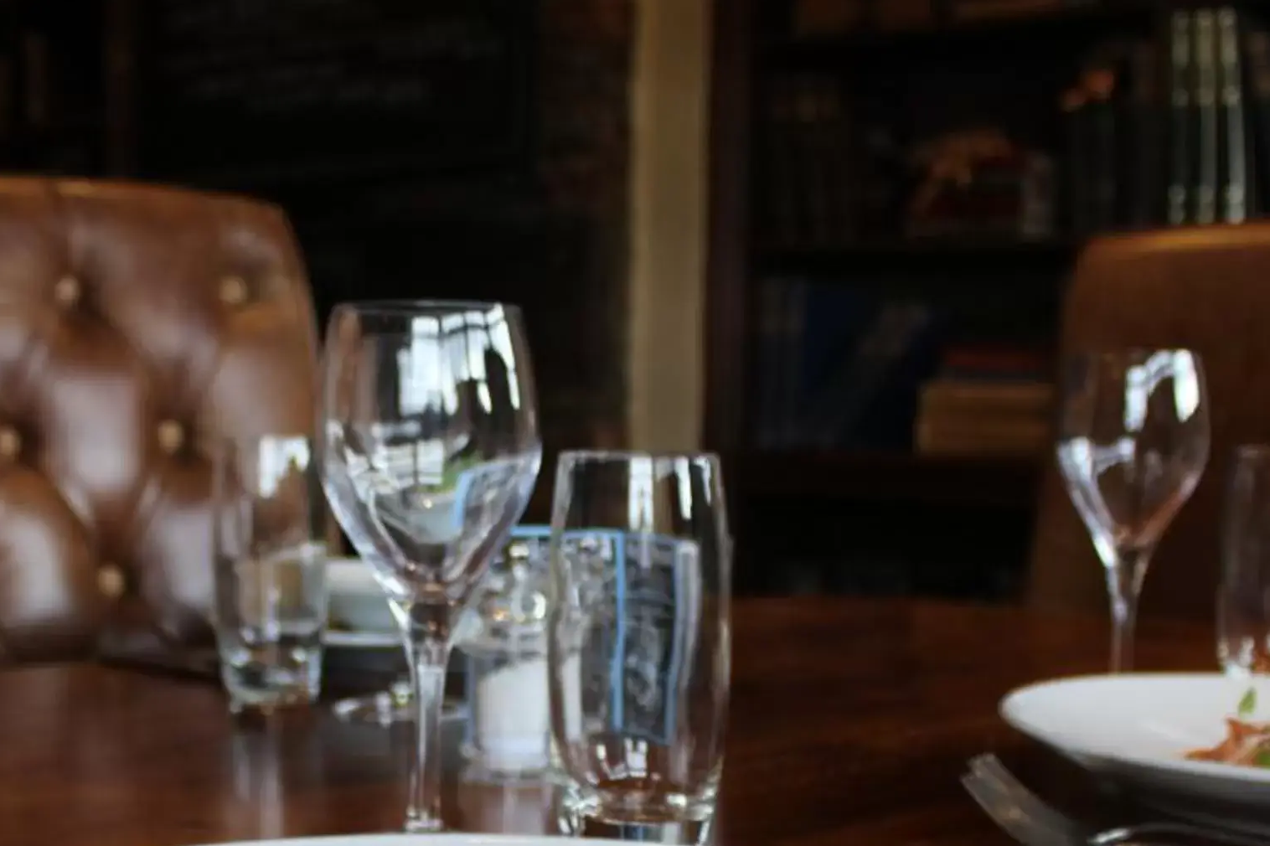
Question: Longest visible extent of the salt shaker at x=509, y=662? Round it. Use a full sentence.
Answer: The estimate for the length of the salt shaker at x=509, y=662 is 9 cm.

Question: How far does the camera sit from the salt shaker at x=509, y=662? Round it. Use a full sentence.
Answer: Along the camera's viewing axis, the salt shaker at x=509, y=662 is 109 cm out.

